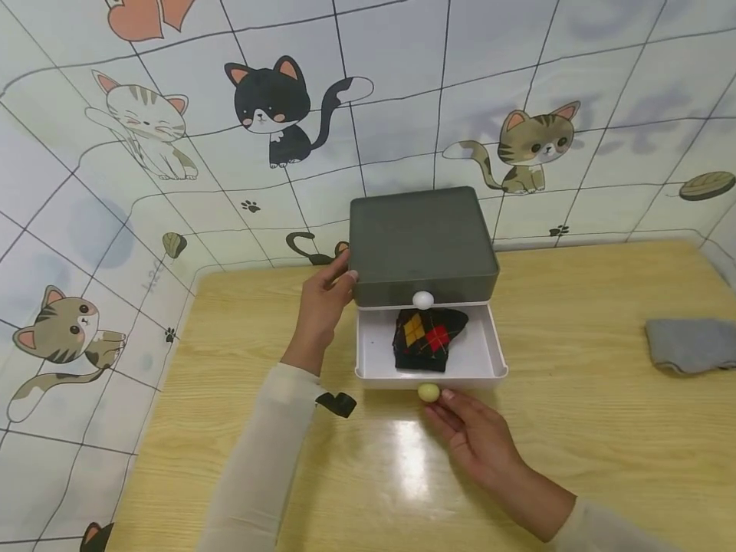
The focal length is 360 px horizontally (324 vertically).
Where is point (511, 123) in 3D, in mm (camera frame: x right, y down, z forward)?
(207, -247, 565)

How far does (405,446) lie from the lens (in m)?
0.559

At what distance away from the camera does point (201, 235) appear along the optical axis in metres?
0.706

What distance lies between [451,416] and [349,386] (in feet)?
0.580

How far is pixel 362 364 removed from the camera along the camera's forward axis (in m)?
0.573

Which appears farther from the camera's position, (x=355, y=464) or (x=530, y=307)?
(x=530, y=307)

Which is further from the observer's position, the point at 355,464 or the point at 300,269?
the point at 300,269

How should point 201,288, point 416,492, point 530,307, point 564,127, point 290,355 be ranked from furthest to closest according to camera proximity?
point 201,288, point 530,307, point 564,127, point 416,492, point 290,355

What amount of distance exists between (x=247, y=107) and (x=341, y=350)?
1.554 feet

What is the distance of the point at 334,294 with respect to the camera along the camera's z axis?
0.480 metres

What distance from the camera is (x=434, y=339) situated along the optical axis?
54.7cm

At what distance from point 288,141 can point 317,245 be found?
0.257 metres

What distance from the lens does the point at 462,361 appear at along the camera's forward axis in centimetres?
55.6

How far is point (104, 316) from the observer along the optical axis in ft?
1.695

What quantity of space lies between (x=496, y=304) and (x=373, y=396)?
11.22 inches

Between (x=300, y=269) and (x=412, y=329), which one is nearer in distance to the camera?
(x=412, y=329)

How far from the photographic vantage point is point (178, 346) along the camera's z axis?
70.0 centimetres

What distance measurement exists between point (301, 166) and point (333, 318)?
28.0 centimetres

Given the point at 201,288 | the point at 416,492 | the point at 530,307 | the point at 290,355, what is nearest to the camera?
the point at 290,355

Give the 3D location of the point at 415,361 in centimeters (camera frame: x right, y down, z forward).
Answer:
(7.0, 14.0, 55.0)

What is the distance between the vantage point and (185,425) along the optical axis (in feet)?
1.961

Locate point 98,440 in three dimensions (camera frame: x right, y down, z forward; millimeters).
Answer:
(-397, 272, 492)

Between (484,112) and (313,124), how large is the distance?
0.798 ft
